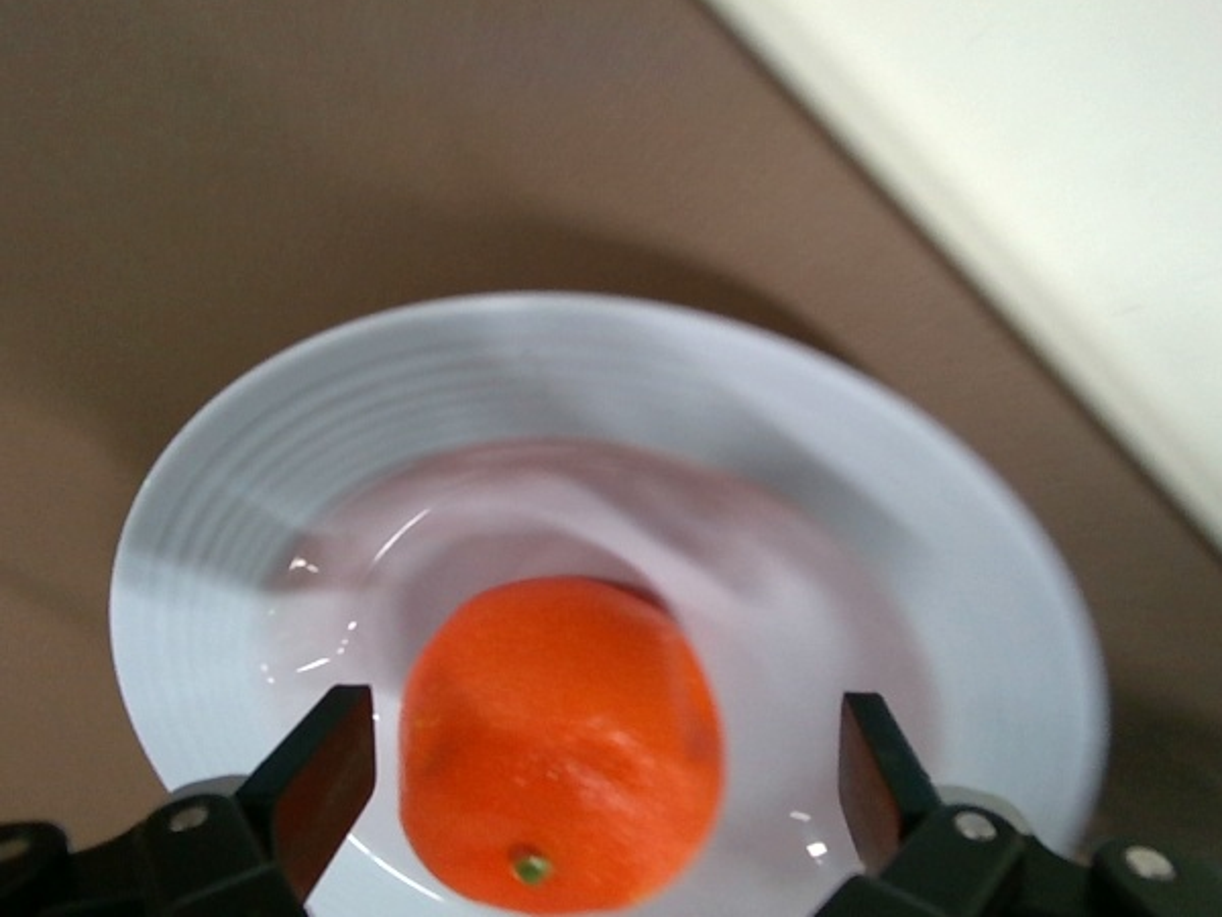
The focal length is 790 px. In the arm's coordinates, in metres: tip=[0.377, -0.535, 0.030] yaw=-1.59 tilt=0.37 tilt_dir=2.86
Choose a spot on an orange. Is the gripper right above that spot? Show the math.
Orange: pixel (561, 742)
Spot straight below the gripper: (608, 735)
Error right in the picture ≈ -0.006 m
Error up in the picture ≈ 0.012 m
Picture right, in the arm's axes = (cos(yaw), sin(yaw)) = (cos(-1.59), sin(-1.59)) = (-0.019, -1.000)
Picture up, in the arm's axes = (-sin(yaw), cos(yaw)) = (1.000, -0.019)
Move = error right * picture right + error up * picture up = -0.006 * (-0.019, -1.000) + 0.012 * (1.000, -0.019) = (0.012, 0.006) m
Goal = tip + move = (0.377, -0.535) + (0.012, 0.006) = (0.389, -0.529) m
Distance to move = sqrt(0.012^2 + 0.006^2) = 0.013 m
Lined up (within 0.02 m)? 0.013 < 0.02, so yes
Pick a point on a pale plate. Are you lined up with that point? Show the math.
Pale plate: pixel (614, 378)
Spot straight below the gripper: (608, 735)
Error right in the picture ≈ 0.002 m
Error up in the picture ≈ 0.075 m
Picture right, in the arm's axes = (cos(yaw), sin(yaw)) = (cos(-1.59), sin(-1.59)) = (-0.019, -1.000)
Picture up, in the arm's axes = (-sin(yaw), cos(yaw)) = (1.000, -0.019)
Move = error right * picture right + error up * picture up = 0.002 * (-0.019, -1.000) + 0.075 * (1.000, -0.019) = (0.075, -0.003) m
Goal = tip + move = (0.377, -0.535) + (0.075, -0.003) = (0.452, -0.538) m
Distance to move = sqrt(0.075^2 + (-0.003)^2) = 0.075 m
Lined up (within 0.02 m)? 0.075 >= 0.02, so no
